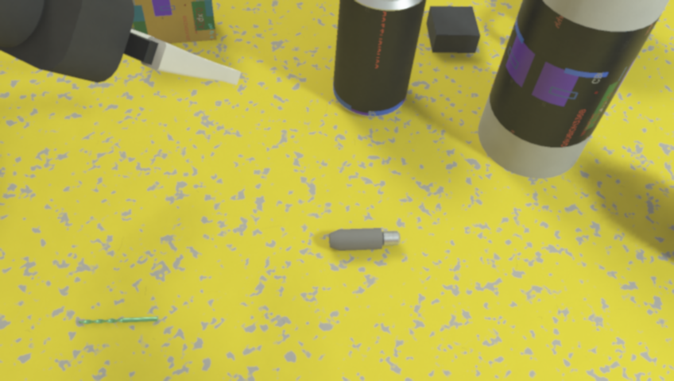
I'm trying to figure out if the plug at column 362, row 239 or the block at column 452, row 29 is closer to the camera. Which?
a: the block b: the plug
b
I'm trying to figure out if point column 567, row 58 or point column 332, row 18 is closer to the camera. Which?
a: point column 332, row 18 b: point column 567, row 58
b
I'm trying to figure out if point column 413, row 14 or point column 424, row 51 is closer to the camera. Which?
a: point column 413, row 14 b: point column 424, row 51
a
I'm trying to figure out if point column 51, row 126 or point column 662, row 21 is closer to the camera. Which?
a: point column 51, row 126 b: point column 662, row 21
a
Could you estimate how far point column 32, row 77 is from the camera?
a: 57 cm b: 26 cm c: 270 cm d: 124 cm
a
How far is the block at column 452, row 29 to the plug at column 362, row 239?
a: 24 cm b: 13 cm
a
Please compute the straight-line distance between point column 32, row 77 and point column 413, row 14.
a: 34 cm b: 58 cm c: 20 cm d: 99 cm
a
